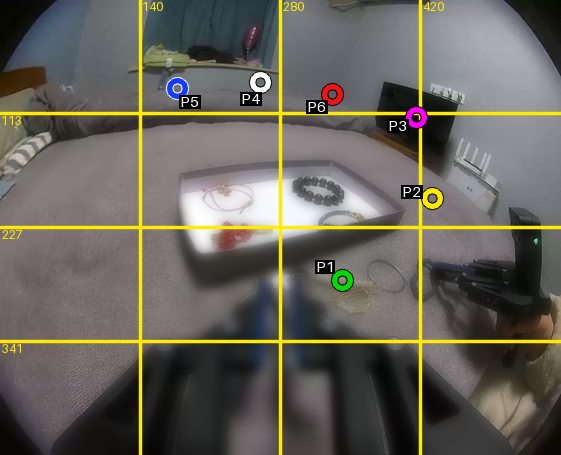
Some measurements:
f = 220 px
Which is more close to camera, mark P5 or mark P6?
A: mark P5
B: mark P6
A
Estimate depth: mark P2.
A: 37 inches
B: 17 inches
B
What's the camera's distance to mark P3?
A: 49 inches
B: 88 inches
A
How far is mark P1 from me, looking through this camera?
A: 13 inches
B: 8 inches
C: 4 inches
B
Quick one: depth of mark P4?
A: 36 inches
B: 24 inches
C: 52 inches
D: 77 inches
D
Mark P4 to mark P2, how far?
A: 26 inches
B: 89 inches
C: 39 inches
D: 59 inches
B
